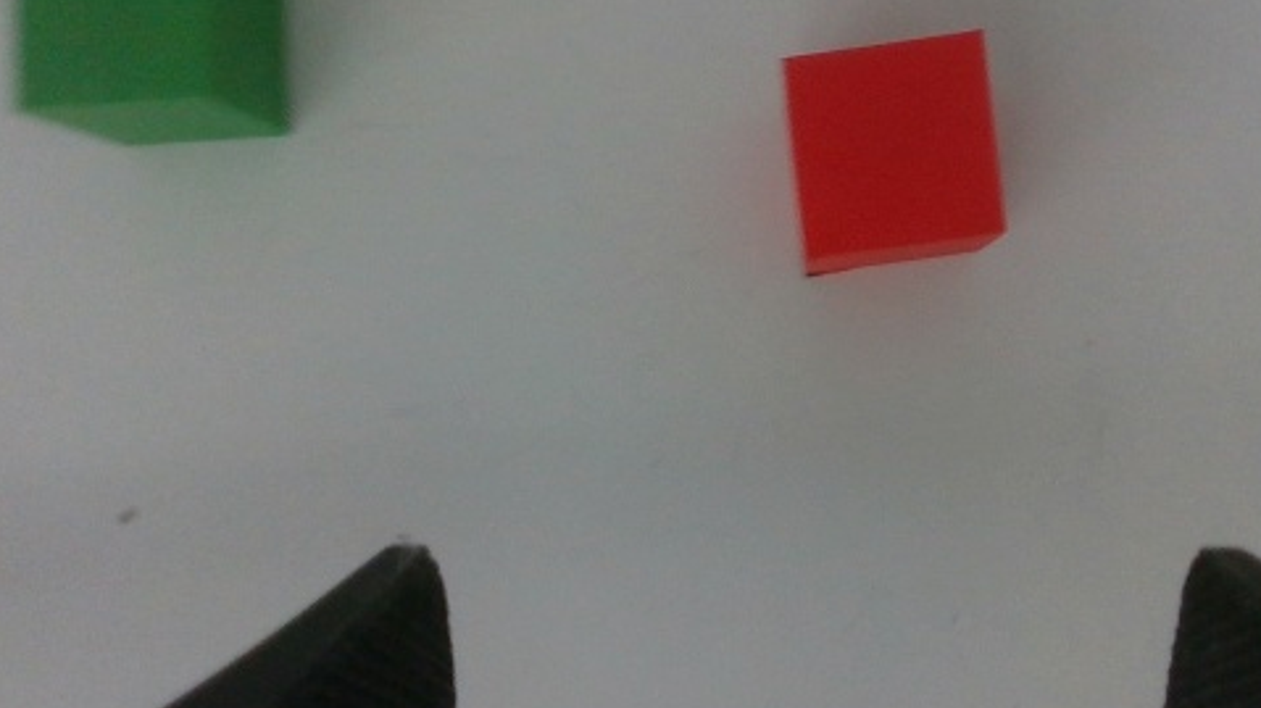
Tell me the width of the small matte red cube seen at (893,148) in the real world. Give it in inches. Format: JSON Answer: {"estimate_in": 2.0}
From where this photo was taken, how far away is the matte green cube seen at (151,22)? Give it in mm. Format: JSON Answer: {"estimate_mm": 296}
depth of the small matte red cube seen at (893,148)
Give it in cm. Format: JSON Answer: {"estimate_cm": 29.0}
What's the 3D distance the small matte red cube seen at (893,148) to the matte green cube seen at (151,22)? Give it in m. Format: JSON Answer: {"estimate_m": 0.185}
